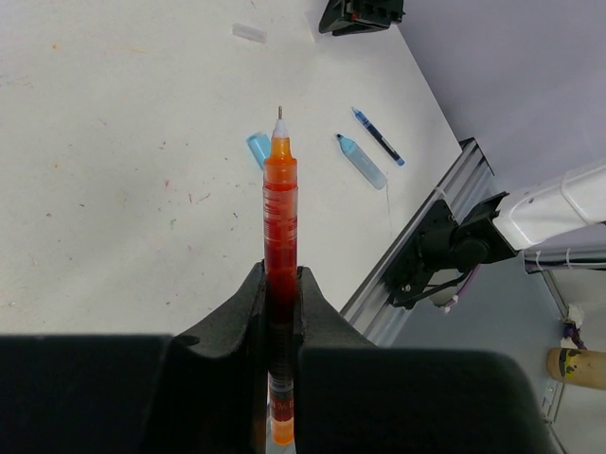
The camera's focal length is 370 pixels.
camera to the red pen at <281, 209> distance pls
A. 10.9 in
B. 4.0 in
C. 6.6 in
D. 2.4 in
B
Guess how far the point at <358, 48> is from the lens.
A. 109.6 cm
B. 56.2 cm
B
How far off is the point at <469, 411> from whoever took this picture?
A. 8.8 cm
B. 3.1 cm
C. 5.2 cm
B
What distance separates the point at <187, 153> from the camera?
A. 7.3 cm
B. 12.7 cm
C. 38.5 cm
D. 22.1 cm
C
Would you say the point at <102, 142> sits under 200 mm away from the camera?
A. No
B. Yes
A
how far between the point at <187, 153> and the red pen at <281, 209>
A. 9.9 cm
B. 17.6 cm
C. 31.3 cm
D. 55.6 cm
C
